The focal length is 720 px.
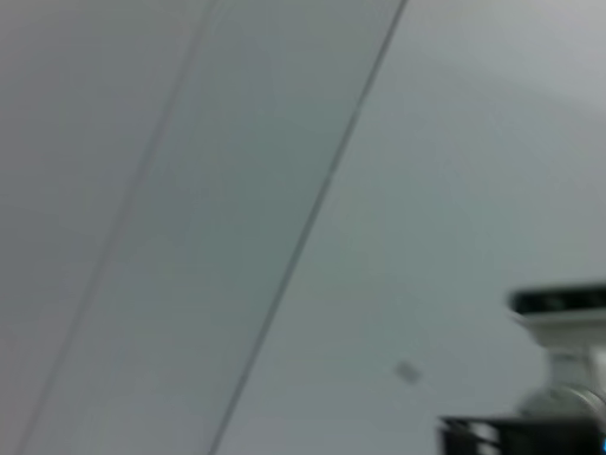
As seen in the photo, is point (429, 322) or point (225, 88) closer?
point (225, 88)

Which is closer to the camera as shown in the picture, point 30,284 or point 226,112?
point 30,284

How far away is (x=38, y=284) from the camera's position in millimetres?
547

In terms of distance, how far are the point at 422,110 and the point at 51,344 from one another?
22.53 inches

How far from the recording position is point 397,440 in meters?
0.887

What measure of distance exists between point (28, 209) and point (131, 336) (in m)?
0.213

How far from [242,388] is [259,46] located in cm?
46.6

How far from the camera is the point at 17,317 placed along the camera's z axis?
1.765ft

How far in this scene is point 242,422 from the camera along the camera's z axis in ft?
3.127

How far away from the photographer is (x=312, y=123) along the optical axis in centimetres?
88.3

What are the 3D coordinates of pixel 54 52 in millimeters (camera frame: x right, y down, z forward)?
(-168, -118, 488)

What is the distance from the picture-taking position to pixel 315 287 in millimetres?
956

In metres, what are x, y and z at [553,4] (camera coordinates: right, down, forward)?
(0.310, -0.277, 0.920)

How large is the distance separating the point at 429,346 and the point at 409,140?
10.58 inches

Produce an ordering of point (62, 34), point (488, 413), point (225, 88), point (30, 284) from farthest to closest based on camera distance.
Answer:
point (488, 413) → point (225, 88) → point (30, 284) → point (62, 34)

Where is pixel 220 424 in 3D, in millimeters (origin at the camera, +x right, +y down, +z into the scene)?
(-110, 263, 950)

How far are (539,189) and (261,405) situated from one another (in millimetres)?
446

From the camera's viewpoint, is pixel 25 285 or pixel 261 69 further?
pixel 261 69

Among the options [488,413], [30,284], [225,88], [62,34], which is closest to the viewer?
[62,34]

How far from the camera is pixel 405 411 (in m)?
0.890

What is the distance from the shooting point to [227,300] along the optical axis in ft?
2.764

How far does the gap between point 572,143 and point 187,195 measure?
47.7 centimetres

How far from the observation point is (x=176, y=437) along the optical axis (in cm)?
84.8
